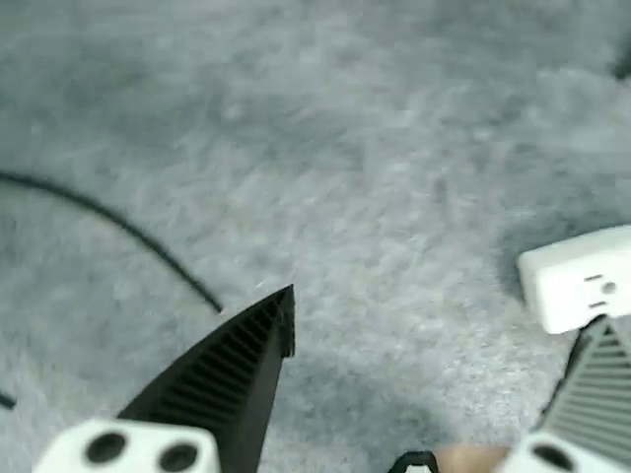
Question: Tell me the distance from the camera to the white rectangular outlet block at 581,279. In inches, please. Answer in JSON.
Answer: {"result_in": 6.5}

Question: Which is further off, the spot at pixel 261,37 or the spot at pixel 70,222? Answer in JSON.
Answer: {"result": "spot at pixel 70,222"}

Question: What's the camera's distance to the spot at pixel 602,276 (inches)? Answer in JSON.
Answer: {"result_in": 6.4}

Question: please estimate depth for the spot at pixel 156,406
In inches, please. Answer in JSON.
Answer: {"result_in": 3.2}

